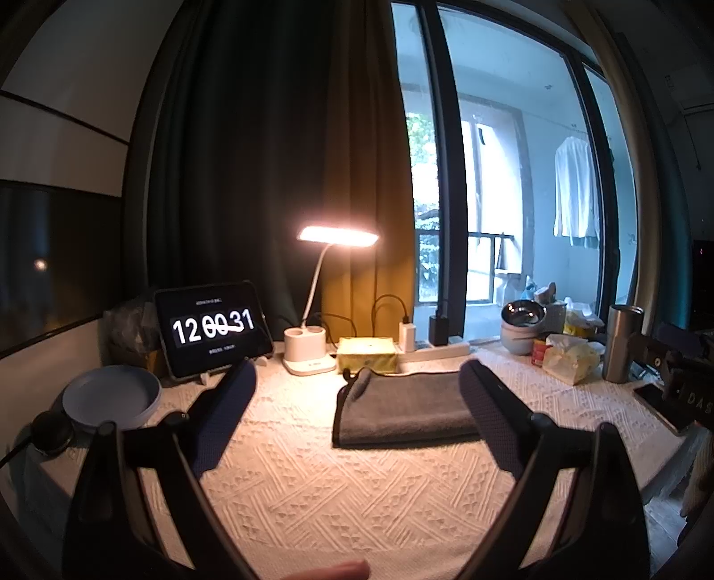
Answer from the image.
[INFO] the cream textured tablecloth at 313,491 z distance from camera: 233 mm
[INFO] measured depth of the surface at 262,339: 587 mm
[INFO] distance from camera to the grey towel at 402,408: 392 mm
[INFO] depth at the tablet clock at 212,329: 505 mm
[INFO] camera depth of the surface at 556,212: 1665 mm
[INFO] greater camera distance (the surface at 486,205, the lit desk lamp at 310,357): The surface at 486,205
